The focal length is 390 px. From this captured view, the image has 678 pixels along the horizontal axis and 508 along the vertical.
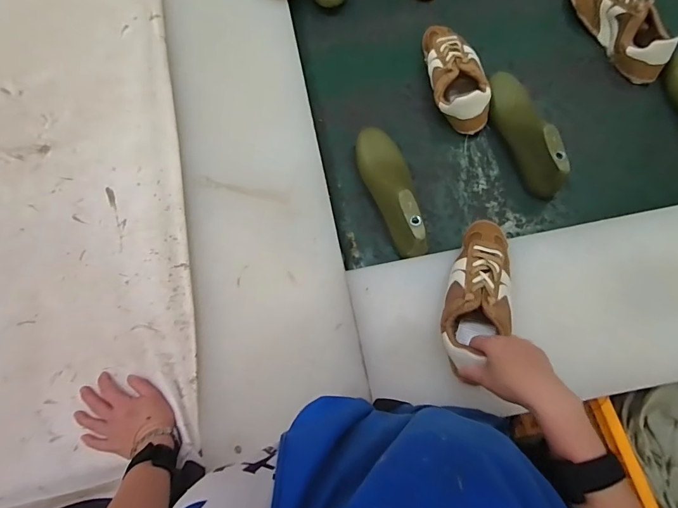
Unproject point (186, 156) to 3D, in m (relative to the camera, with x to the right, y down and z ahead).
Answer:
(-0.256, -0.163, 0.648)

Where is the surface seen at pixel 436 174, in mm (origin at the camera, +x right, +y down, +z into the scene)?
(171, -140, 678)

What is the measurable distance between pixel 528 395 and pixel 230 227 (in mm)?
466

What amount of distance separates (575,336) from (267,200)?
1.646ft

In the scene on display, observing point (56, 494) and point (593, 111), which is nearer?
point (56, 494)

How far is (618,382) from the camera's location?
521mm

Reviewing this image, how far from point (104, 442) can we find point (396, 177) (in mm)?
567

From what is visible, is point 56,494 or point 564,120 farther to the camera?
point 564,120

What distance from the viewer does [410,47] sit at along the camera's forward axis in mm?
757

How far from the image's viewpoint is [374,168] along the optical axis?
2.078 feet

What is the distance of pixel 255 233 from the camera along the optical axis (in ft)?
2.016

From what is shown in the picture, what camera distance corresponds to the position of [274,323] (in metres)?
0.576

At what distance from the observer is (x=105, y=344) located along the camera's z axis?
57.4cm

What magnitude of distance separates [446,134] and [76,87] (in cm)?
68.0

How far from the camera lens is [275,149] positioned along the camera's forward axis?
637 millimetres

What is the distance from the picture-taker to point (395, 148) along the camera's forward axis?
660 millimetres

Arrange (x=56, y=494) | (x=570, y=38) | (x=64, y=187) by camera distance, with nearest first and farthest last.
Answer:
(x=56, y=494) → (x=64, y=187) → (x=570, y=38)

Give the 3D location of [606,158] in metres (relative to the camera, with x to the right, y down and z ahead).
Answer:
(0.463, -0.166, 0.668)

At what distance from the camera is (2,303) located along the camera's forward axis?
0.593 meters

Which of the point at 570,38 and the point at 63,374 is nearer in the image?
the point at 63,374

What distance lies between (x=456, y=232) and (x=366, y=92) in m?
0.319

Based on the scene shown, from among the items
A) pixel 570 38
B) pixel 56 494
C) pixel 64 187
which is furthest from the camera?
pixel 570 38

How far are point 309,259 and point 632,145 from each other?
0.587m
